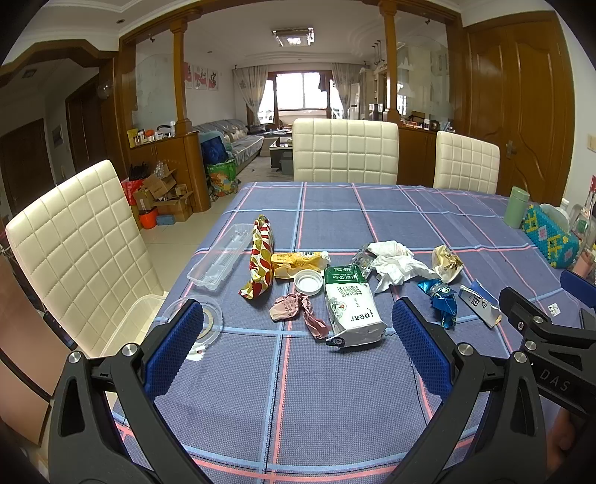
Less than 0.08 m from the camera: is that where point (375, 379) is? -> no
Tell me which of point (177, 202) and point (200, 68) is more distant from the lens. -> point (200, 68)
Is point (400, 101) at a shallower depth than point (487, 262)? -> no
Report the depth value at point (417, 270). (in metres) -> 0.31
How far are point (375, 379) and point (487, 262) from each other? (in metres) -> 0.34
